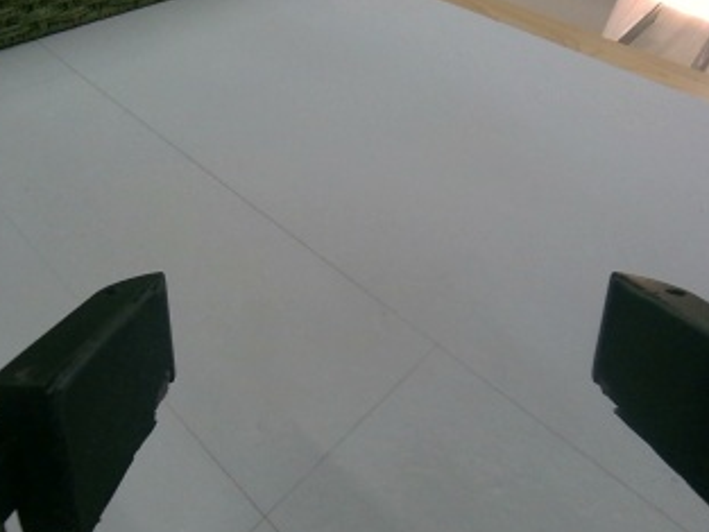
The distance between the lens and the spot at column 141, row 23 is three hundred seventy-four millimetres.
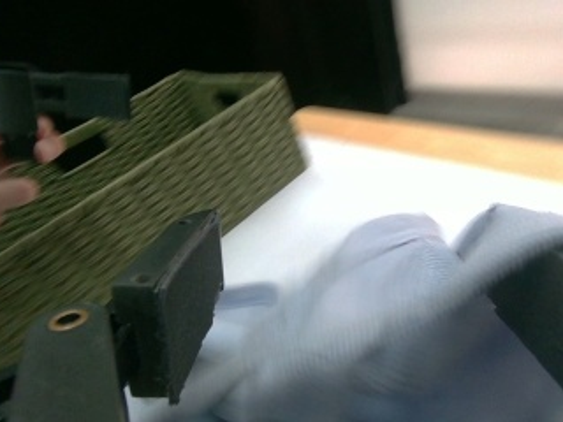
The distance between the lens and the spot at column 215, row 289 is one hundred millimetres.
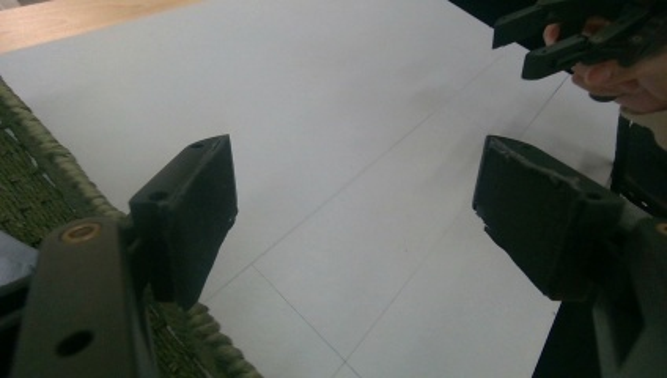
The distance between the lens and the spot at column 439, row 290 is two hundred seventy-two millimetres.
